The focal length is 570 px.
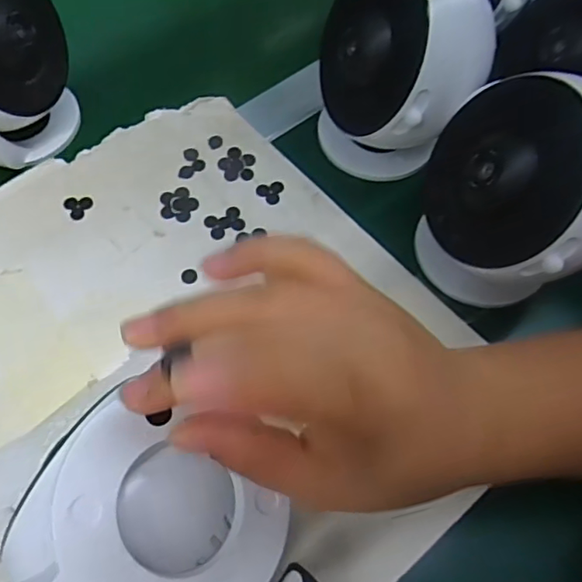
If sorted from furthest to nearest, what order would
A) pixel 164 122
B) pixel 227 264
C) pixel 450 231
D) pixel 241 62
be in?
pixel 241 62, pixel 164 122, pixel 450 231, pixel 227 264

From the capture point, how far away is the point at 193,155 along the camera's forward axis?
1.332ft

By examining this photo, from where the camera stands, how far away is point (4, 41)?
347 millimetres

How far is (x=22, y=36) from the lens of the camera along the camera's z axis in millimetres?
353

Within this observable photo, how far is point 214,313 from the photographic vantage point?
16.6 cm

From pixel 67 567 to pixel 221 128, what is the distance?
324 mm

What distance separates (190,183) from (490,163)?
0.198m

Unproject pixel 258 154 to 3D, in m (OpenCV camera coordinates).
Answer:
(-0.023, -0.097, 0.410)

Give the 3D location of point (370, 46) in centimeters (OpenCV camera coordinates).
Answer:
(4.6, -14.3, 34.3)

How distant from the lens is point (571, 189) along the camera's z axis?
276 millimetres

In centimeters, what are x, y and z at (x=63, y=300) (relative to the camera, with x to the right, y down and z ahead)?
(-14.6, 0.6, 35.5)

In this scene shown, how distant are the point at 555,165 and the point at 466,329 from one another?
0.110 m

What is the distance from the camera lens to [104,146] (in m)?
0.403

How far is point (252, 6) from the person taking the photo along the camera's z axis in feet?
2.686

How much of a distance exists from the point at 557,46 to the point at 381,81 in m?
0.106

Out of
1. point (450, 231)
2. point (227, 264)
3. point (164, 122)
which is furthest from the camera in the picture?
point (164, 122)

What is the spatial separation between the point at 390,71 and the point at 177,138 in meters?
0.159

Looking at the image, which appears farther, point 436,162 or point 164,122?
point 164,122

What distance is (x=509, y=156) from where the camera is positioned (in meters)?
0.292

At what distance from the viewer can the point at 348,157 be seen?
1.367 ft

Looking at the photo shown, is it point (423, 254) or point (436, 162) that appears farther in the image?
point (423, 254)

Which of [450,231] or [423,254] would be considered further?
[423,254]

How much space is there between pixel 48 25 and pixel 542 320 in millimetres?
386
